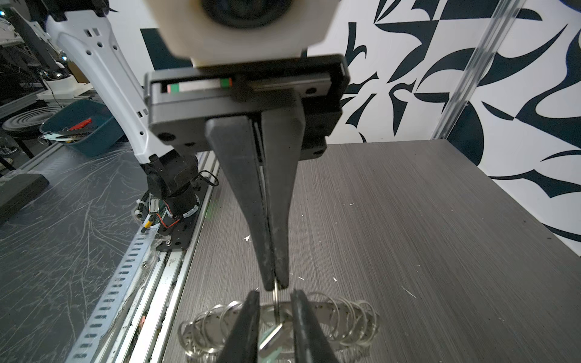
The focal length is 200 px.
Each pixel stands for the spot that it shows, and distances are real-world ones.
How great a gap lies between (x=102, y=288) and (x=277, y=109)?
1.439 feet

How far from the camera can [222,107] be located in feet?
0.298

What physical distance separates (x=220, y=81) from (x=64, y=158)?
32.20 inches

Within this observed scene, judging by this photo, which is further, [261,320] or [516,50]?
[516,50]

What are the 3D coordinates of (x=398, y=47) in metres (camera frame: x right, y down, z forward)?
(0.328, -0.347, 0.550)

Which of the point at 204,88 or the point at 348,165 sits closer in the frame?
the point at 204,88

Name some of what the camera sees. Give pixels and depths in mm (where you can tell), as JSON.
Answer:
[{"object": "flat grey disc", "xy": [321, 306]}, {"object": "silver key", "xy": [271, 341]}, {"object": "teal bin", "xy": [85, 125], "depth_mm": 718}, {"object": "small split ring", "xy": [276, 290]}]

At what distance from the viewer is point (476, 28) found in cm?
52.6

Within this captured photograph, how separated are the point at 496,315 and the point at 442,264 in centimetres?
8.3

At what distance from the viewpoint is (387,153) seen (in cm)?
60.7

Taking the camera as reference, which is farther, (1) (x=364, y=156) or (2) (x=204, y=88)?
(1) (x=364, y=156)

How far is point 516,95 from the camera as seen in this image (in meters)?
0.491

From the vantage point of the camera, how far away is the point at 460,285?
0.336 metres

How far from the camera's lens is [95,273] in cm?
36.3

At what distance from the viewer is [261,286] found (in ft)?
1.126

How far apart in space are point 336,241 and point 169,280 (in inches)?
12.21

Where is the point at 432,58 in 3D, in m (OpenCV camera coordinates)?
(0.434, -0.328, 0.568)

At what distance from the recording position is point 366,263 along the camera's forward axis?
36.5 centimetres
